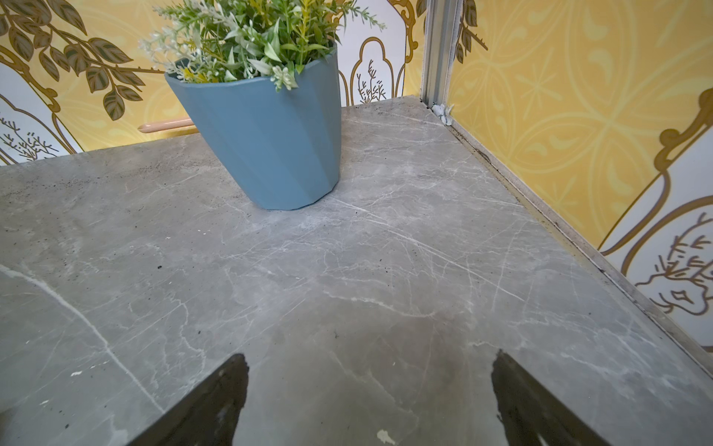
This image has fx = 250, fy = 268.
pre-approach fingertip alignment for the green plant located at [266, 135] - left 3.1 inches; up 2.3 inches
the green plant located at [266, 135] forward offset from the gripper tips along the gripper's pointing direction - 5.6 inches
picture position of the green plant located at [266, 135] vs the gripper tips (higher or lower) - higher
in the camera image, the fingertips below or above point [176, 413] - above
